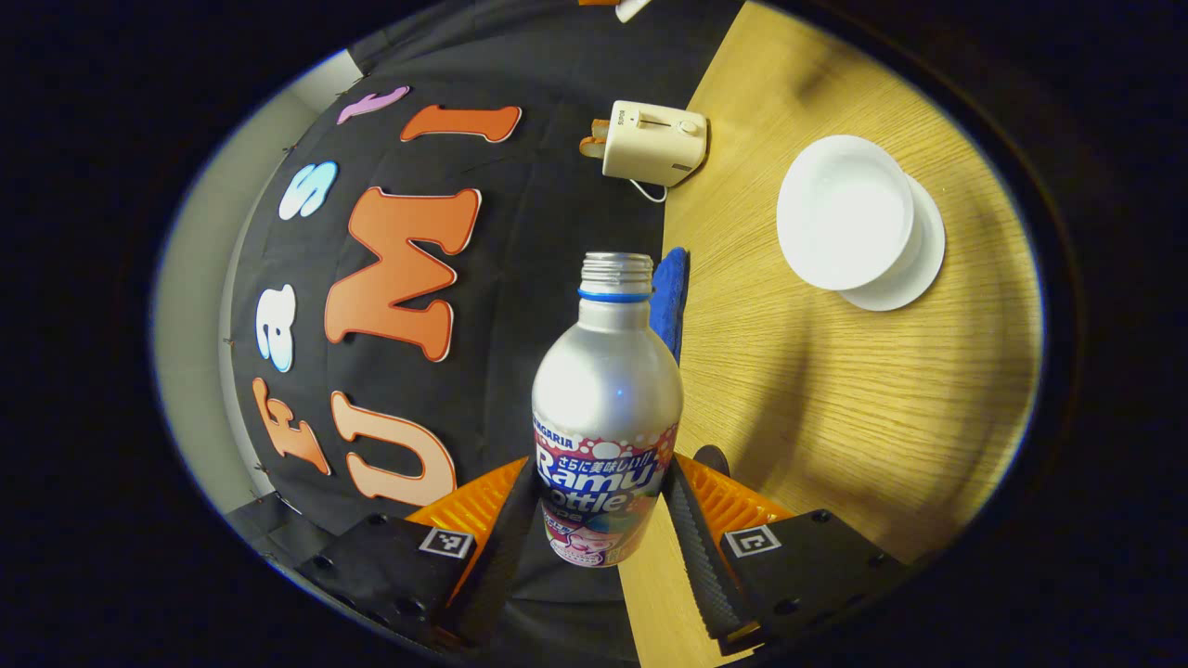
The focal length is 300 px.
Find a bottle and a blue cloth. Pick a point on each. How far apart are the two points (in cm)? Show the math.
Bottle: at (608, 395), depth ≈ 8.9 cm
Blue cloth: at (670, 281), depth ≈ 42.2 cm
Offset in the image plane ≈ 15.9 cm
Depth offset = 42.2 - 8.9 = 33.3 cm
Distance = √(offset in the image plane² + depth offset²) = √(15.9² + 33.3²) = 36.9 cm
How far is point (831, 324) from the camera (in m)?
0.139
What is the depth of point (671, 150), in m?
0.358
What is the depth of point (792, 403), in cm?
16.4
